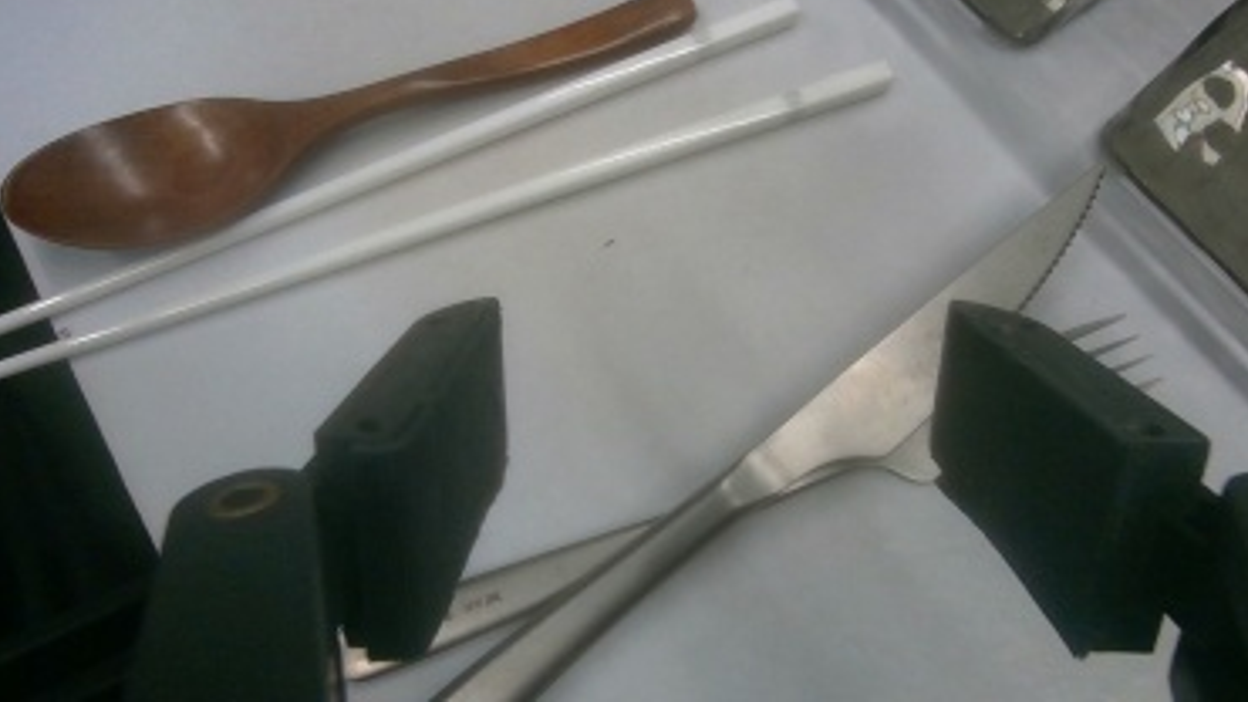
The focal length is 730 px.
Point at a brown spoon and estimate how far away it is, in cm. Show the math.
Pixel: (150, 177)
Opposite edges: (10, 221), (694, 11)
Size in pixels = √((694 - 10)² + (221 - 11)²) = 716 px
Physical size ≈ 18.3 cm
Depth = focal length · physical size / size in pixels = 730 · 18.3 / 716 = 18.7 cm
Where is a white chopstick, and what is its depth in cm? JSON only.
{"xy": [861, 82], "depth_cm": 20.9}
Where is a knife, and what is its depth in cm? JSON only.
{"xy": [871, 406], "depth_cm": 16.8}
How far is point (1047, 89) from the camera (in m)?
0.216
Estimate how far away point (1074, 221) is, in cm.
18.4
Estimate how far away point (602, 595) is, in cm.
15.8
